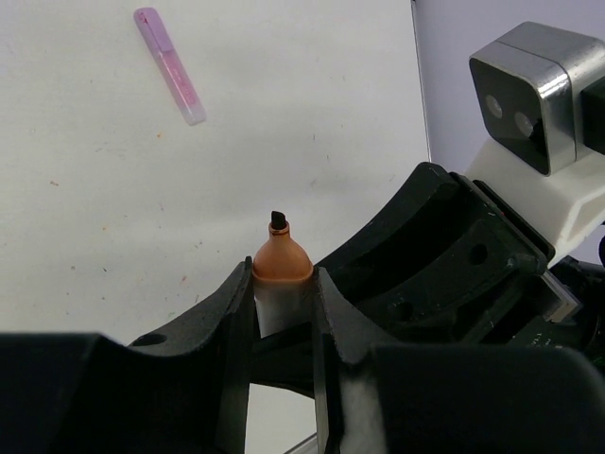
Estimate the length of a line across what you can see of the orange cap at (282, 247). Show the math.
Actual size ≈ 2.6 cm
Opposite edges: (282, 214), (282, 284)
Size in the image = 284 − 214 = 70 px
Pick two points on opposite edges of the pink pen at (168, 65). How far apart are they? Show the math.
Actual size ≈ 2.4 cm
Opposite edges: (159, 70), (180, 60)
Size in the image = √((180 − 159)² + (70 − 60)²) = 23 px
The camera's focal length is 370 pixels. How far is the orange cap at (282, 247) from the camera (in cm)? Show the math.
Depth = focal length × actual size / size in the image = 370 × 2.6 / 70 = 13.7 cm
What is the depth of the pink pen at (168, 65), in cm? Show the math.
Depth = focal length × actual size / size in the image = 370 × 2.4 / 23 = 38.6 cm
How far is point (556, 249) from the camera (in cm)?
13.3
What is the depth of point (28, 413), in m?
0.03
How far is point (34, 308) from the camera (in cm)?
31.0
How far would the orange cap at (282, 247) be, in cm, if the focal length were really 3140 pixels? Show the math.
Depth = focal length × actual size / size in the image = 3140 × 2.6 / 70 = 116.6 cm
